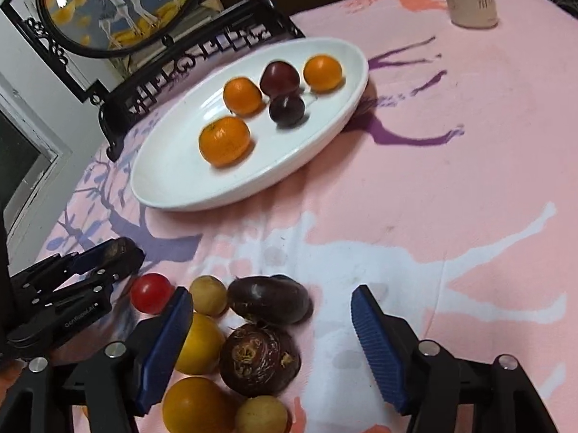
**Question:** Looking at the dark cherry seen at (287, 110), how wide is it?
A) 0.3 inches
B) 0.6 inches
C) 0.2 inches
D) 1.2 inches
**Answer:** D

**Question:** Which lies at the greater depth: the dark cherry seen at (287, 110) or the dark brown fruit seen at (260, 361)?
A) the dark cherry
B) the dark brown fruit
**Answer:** A

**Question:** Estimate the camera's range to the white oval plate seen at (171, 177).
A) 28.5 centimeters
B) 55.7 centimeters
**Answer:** A

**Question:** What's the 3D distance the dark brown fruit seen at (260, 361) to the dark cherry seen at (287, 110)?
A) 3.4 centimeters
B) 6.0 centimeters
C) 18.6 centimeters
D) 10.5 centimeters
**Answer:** C

